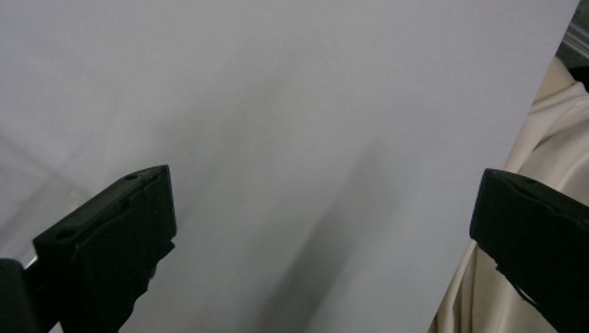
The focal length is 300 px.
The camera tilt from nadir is 15°.
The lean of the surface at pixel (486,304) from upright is 59°.
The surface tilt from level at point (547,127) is 6°.
